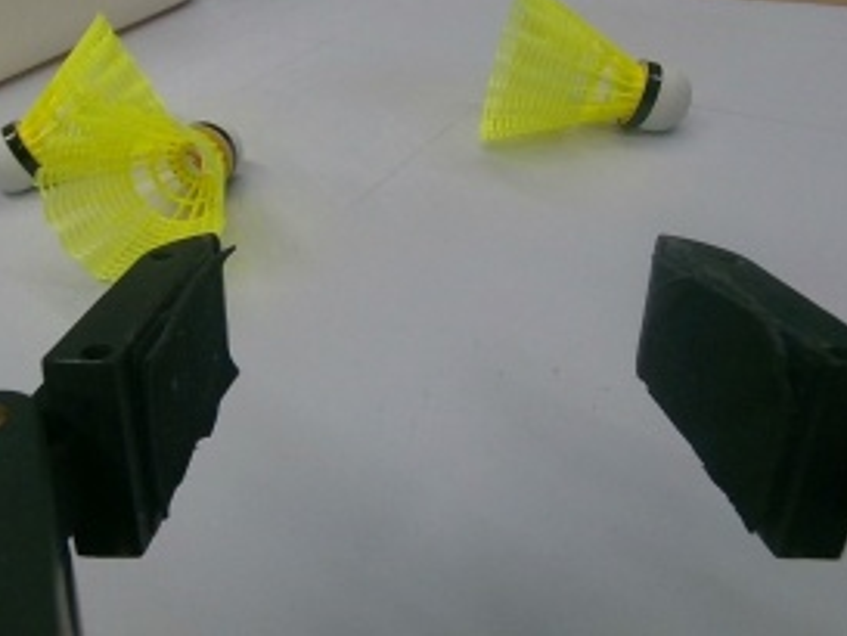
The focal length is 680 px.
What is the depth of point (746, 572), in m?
0.14
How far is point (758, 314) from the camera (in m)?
0.08
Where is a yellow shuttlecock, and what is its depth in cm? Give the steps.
Location: (566, 85)
Edge pixels: (497, 56), (677, 123)
Span in pixels = sqrt((677 - 497)^2 + (123 - 56)^2) = 192 px
Actual span ≈ 7.7 cm
Distance = focal length * actual span / span in pixels = 680 * 7.7 / 192 = 27.3 cm
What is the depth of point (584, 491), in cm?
15.4
